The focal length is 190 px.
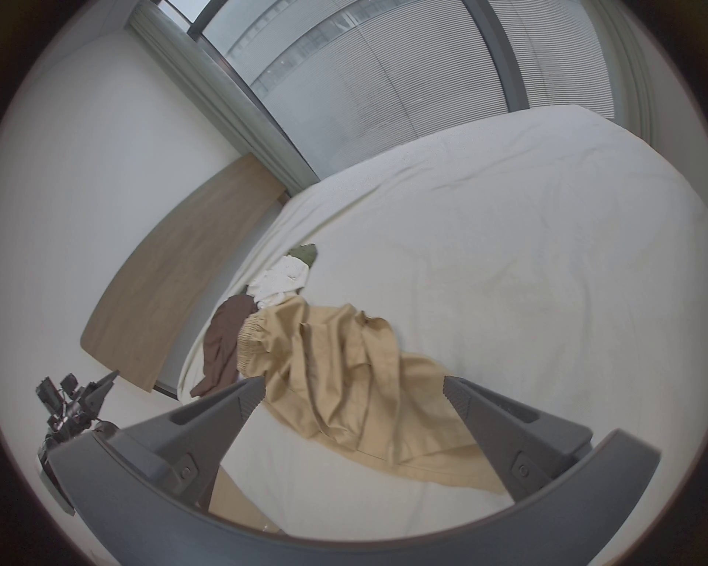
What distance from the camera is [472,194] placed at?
36.4cm

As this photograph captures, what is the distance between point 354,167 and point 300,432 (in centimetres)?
117.7

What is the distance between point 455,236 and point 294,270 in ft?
1.31

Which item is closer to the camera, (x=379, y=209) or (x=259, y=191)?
(x=379, y=209)

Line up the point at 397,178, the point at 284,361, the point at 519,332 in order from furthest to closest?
the point at 397,178 > the point at 284,361 > the point at 519,332

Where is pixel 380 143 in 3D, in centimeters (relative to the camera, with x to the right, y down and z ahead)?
(17.4, -89.6, 104.5)

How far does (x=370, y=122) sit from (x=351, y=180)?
513 mm

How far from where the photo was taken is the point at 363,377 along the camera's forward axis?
9.81 inches

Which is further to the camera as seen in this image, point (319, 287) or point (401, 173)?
point (401, 173)

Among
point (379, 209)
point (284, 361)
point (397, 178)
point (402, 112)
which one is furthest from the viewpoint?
point (402, 112)

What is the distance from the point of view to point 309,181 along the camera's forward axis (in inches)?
48.76

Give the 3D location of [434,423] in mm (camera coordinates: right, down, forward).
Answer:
(85, 146, 163)

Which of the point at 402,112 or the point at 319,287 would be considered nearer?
the point at 319,287

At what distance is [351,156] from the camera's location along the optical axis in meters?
1.16

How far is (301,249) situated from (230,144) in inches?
49.60

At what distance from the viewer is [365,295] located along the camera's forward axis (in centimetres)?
36.0

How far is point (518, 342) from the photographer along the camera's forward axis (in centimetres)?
17.5

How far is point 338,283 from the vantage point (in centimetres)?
42.7

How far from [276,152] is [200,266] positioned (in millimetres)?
852

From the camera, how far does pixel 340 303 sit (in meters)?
0.39

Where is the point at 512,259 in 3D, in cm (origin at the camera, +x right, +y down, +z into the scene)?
(24.0, -3.7, 23.6)

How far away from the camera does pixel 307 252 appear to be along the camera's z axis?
0.54 meters

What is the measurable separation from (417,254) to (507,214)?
0.19 m
